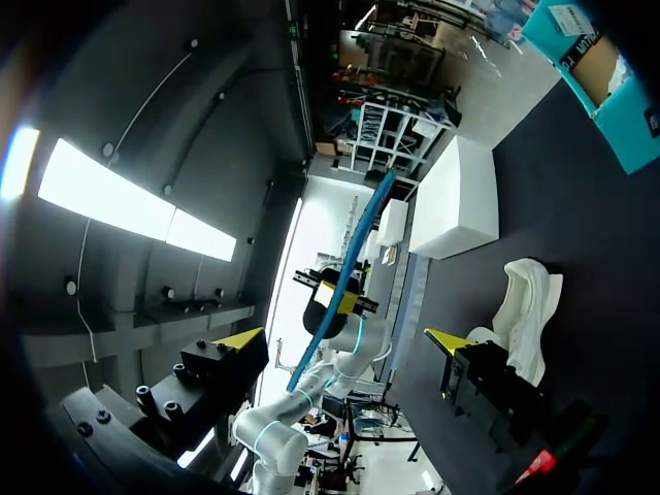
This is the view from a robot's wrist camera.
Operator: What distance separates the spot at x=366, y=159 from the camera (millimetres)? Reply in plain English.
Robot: In camera coordinates, the spot at x=366, y=159 has a depth of 4979 mm.
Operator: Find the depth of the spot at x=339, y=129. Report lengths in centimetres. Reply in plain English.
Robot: The spot at x=339, y=129 is at a depth of 346.5 cm.
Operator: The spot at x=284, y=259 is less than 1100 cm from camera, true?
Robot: Yes
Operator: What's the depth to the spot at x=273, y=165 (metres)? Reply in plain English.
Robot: In camera coordinates, the spot at x=273, y=165 has a depth of 4.764 m.
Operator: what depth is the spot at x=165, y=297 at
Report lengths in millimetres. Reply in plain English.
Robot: The distance between the lens and the spot at x=165, y=297 is 2117 mm.
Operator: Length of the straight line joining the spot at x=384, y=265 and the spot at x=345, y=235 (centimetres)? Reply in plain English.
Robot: distance from the spot at x=384, y=265 to the spot at x=345, y=235 is roughly 223.6 cm
